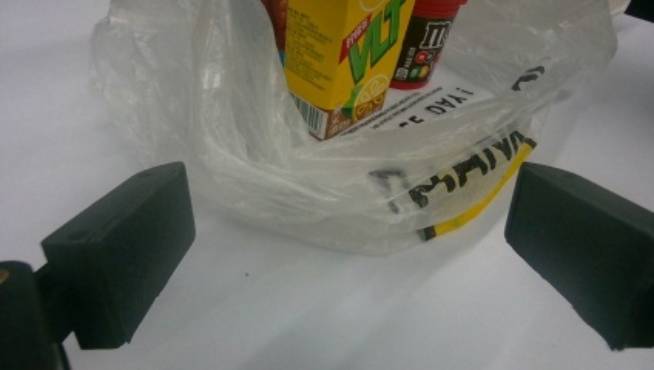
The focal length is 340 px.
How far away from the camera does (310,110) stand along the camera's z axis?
20.4cm

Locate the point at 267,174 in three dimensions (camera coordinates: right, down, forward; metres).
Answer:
(-0.024, -0.004, 0.137)

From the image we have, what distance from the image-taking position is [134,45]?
18.2cm

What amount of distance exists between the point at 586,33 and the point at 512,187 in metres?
0.168

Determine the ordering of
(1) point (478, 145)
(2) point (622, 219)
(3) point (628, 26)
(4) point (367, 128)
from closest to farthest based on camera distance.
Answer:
(2) point (622, 219) → (1) point (478, 145) → (4) point (367, 128) → (3) point (628, 26)

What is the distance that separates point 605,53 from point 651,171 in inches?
4.22

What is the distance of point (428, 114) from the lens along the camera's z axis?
0.253 m

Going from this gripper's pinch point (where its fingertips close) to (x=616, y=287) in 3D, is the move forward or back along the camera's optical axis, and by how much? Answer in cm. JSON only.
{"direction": "back", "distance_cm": 5.0}

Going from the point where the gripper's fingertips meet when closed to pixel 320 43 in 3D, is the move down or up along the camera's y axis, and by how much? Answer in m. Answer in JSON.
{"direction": "up", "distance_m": 0.076}

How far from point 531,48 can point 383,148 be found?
0.723ft

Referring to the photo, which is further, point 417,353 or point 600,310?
point 417,353

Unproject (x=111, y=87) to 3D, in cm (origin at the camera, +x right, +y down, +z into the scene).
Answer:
(-11.3, -5.2, 17.5)

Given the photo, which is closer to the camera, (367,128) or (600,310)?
(600,310)

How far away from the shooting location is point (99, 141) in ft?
0.617

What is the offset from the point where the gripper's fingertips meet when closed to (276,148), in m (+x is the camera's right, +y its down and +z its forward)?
(-0.031, -0.018, 0.032)

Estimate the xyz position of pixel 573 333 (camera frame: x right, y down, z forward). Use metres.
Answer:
(0.109, 0.066, 0.148)

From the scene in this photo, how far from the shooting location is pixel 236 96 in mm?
150

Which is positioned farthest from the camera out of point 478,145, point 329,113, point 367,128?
point 367,128

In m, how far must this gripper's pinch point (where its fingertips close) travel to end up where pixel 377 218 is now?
0.032

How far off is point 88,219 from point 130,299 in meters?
0.017

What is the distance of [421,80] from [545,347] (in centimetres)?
20.3

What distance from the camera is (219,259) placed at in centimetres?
14.9

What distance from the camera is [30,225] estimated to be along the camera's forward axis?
5.79 inches

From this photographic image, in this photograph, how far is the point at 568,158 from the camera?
24.2 centimetres

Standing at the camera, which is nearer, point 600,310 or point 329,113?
point 600,310

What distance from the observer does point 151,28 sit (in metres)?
0.184
